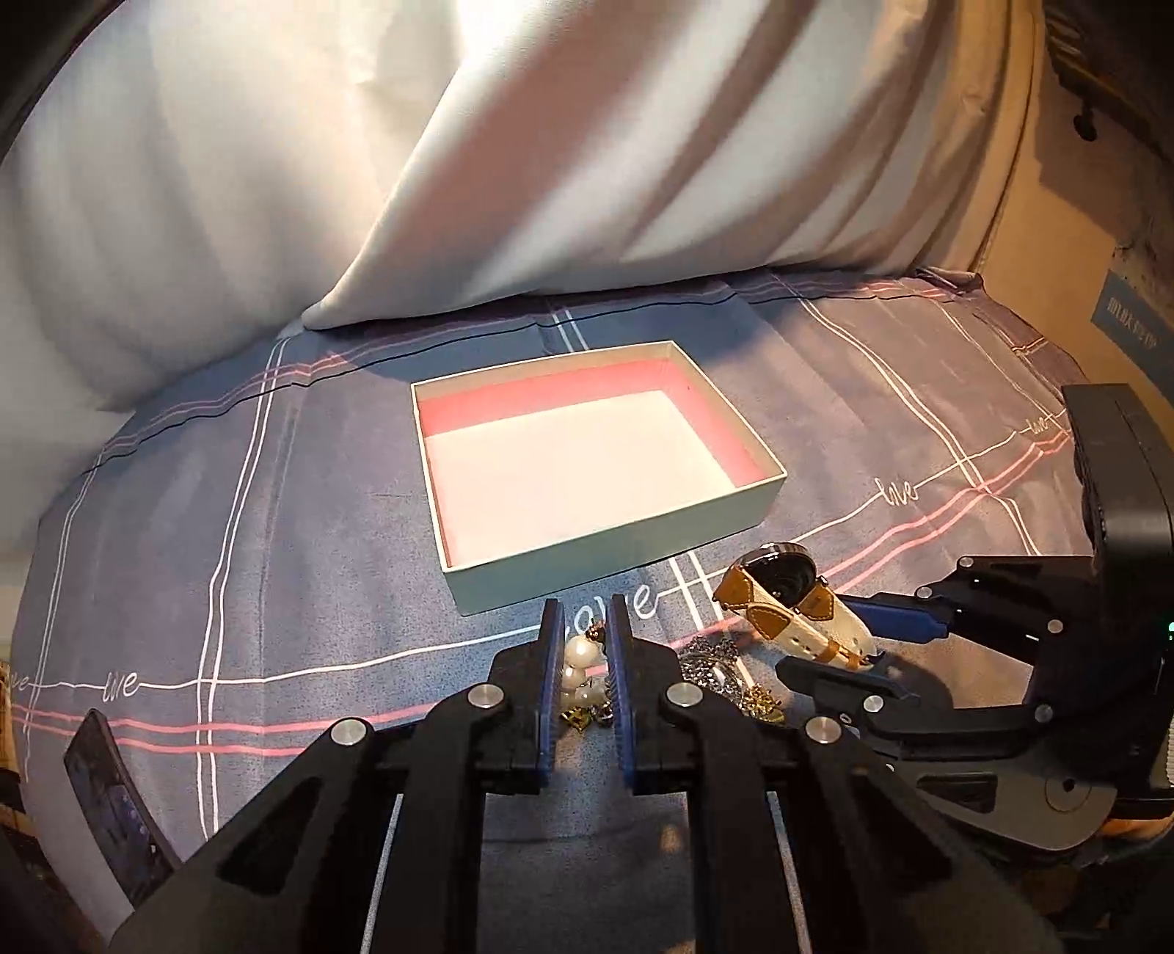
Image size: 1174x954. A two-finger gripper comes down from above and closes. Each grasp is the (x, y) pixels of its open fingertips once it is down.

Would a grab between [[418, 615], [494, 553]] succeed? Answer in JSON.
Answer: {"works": true}

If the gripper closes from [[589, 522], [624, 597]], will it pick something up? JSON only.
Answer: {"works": true}

